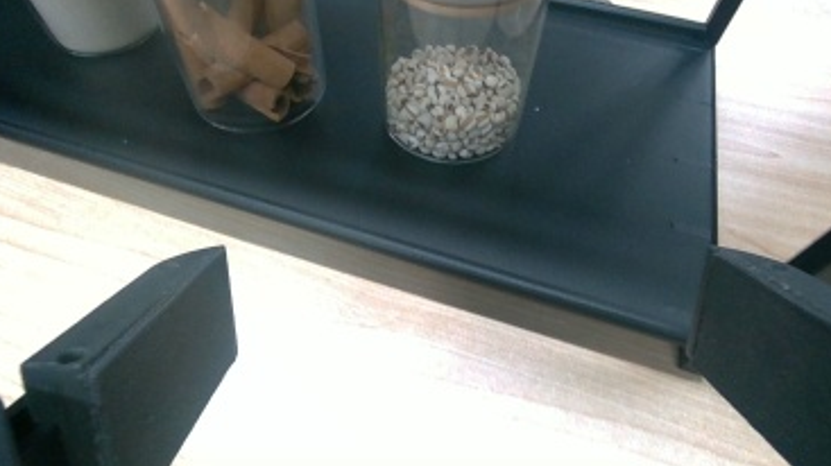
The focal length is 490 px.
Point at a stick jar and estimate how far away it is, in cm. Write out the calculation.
Position in the image: (238, 46)
Edges: (178, 48), (315, 25)
Size in the image = sqrt((315 - 178)^2 + (48 - 25)^2) = 139 px
Real size ≈ 5.7 cm
Depth = focal length * real size / size in the image = 490 * 5.7 / 139 = 20.1 cm
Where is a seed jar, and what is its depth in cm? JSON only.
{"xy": [453, 66], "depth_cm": 18.0}
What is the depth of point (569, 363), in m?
0.180
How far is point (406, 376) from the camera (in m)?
0.176
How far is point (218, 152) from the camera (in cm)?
22.0
